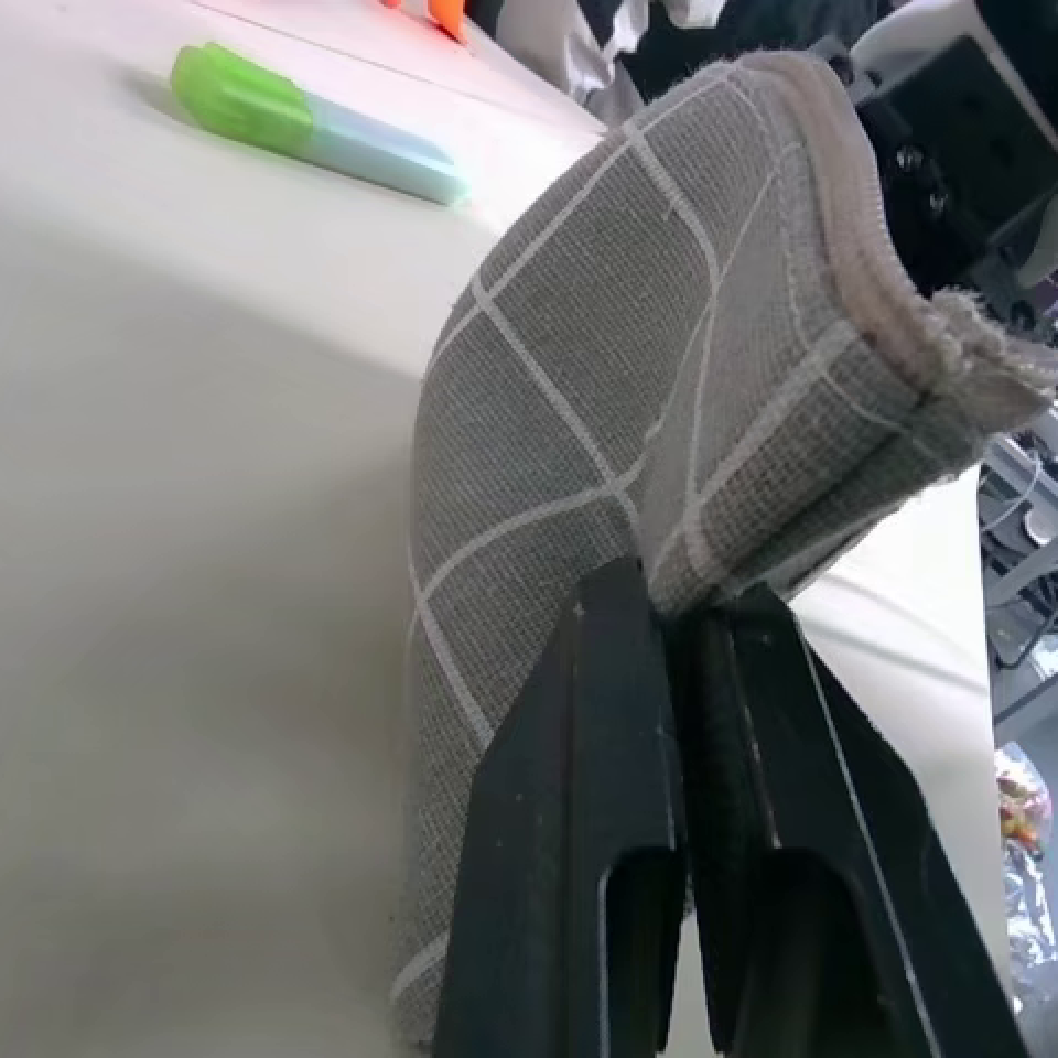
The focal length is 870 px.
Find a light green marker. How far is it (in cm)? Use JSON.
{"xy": [234, 98], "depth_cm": 26.0}
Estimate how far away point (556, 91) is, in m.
0.752
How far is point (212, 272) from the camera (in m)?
0.215
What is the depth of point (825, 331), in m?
0.064
